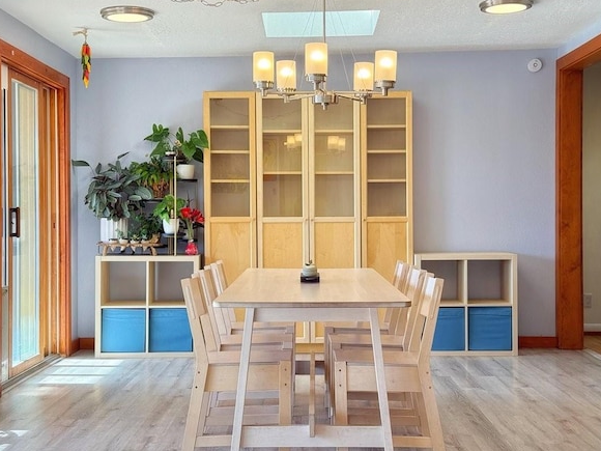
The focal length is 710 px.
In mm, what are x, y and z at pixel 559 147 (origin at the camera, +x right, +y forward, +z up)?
(2138, 5849, 643)

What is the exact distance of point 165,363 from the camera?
5401mm

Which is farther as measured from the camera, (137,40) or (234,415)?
(137,40)

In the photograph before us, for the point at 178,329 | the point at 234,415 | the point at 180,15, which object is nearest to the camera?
the point at 234,415

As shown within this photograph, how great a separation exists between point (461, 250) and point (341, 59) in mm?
1885

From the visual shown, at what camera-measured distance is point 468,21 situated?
4.94 m

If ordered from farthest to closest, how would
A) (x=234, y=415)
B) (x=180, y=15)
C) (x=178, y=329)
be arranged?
(x=178, y=329) > (x=180, y=15) > (x=234, y=415)

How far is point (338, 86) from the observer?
234 inches

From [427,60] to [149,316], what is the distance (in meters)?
3.09

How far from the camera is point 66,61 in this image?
18.9 feet

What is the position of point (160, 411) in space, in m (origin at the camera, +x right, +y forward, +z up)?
(-0.80, 4.07, -1.06)

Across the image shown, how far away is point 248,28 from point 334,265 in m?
1.94

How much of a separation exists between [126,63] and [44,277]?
1.90 metres

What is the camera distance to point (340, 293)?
10.6 ft

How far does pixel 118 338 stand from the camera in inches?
221

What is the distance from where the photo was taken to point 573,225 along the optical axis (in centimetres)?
585

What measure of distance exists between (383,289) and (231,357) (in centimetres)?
78

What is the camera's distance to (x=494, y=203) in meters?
5.94

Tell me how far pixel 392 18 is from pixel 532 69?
1689 millimetres

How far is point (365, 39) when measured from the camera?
545 cm

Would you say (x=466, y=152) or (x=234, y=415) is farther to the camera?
(x=466, y=152)

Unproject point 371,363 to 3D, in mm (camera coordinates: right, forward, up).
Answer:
(332, 3321, -644)

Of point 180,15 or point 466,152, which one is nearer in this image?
point 180,15
